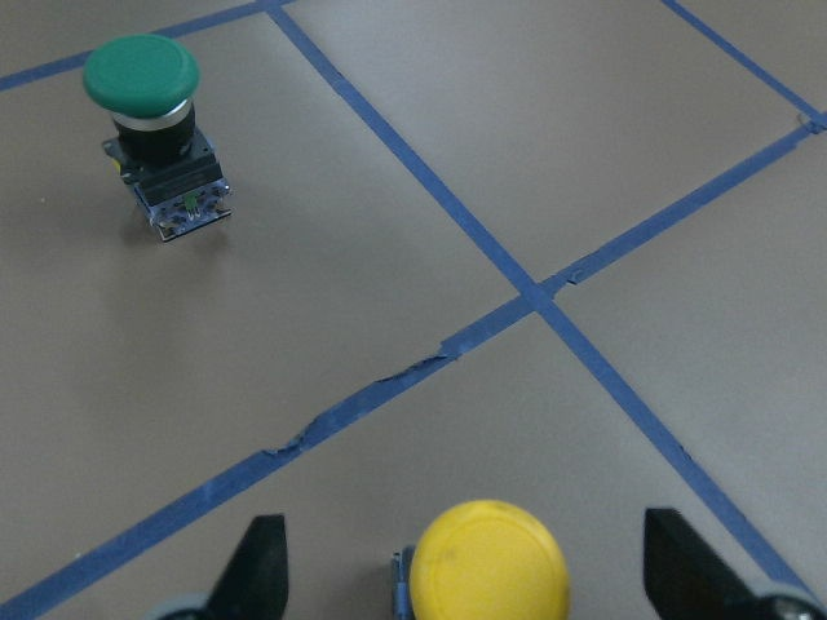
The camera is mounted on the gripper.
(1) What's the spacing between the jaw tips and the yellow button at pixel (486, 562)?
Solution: I estimate 2.1 centimetres.
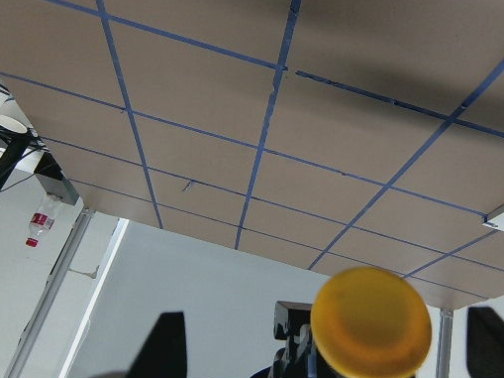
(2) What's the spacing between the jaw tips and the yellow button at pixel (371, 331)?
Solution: I estimate 2.4 centimetres.
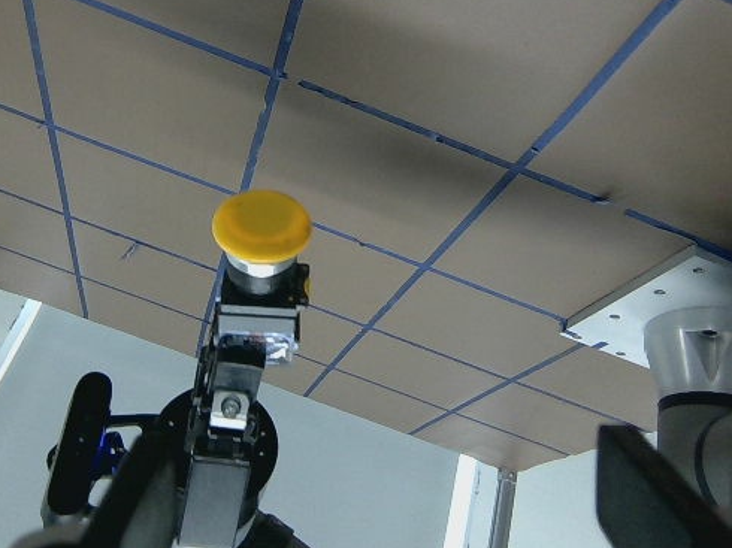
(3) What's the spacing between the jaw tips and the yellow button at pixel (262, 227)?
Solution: I estimate 18.2 centimetres.
